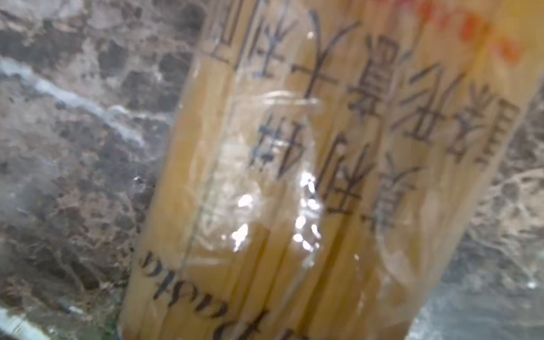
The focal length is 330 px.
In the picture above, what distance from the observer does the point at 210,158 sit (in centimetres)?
6.7

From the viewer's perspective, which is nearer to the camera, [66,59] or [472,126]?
[472,126]

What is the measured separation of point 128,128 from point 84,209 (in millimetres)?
29

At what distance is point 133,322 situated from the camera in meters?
0.08

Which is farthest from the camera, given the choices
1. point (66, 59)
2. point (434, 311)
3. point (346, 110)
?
point (434, 311)

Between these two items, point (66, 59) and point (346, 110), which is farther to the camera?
point (66, 59)

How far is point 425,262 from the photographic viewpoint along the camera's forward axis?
7.4cm

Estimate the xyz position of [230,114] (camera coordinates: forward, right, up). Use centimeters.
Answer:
(6.5, -0.9, 1.0)

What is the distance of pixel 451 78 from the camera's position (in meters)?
0.06

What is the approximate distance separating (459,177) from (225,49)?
5.3 centimetres

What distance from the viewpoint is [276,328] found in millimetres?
71

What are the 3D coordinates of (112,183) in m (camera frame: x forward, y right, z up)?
(0.097, -0.049, -0.004)

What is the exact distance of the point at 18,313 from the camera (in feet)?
0.35

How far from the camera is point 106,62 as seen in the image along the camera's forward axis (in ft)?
0.29

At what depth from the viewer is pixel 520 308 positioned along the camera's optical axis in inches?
4.33

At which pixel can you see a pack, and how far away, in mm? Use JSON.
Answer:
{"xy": [319, 145], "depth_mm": 64}

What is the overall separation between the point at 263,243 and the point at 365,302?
25 millimetres

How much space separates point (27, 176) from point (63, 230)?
19mm
